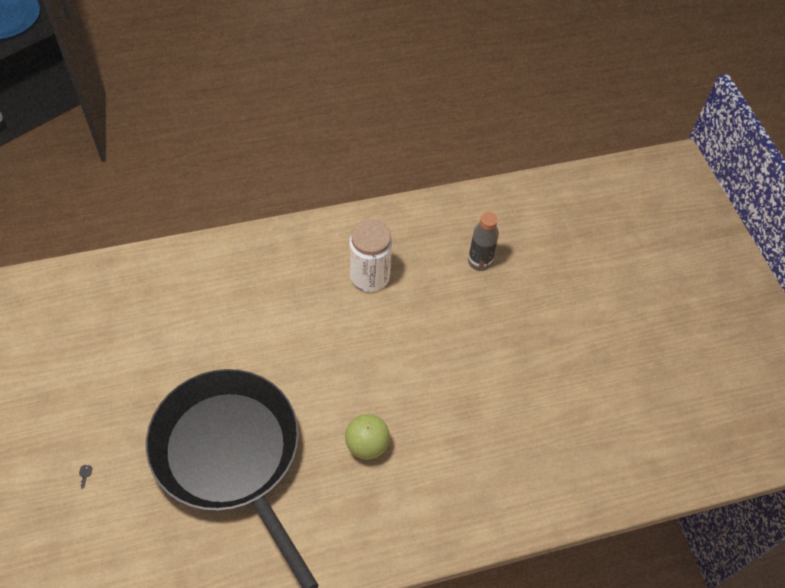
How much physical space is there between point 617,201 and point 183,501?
99.7 cm

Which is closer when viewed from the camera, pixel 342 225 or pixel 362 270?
pixel 362 270

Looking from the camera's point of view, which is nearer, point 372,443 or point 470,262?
point 372,443

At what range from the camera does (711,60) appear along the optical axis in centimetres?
319.9

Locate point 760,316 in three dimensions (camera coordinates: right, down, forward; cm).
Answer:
(67.5, 4.1, 159.1)

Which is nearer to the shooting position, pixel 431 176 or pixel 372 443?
pixel 372 443

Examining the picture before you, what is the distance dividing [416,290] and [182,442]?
0.492 meters

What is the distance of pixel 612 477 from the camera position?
1414 mm

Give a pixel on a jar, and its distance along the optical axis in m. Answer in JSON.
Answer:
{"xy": [370, 256], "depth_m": 1.489}

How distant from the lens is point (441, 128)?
2964 mm

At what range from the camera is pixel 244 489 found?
1374mm

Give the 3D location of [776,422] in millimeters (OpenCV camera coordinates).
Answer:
(655, 219, 1478)

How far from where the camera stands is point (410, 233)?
166.0 centimetres

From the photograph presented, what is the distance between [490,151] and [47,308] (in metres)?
1.743

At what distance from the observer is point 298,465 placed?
4.602 feet

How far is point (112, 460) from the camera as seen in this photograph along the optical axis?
139.5cm

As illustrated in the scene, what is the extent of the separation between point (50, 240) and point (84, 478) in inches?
57.68

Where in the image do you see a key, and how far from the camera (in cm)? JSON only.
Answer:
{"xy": [85, 474], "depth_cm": 137.8}

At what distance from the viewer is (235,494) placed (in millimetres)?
1369
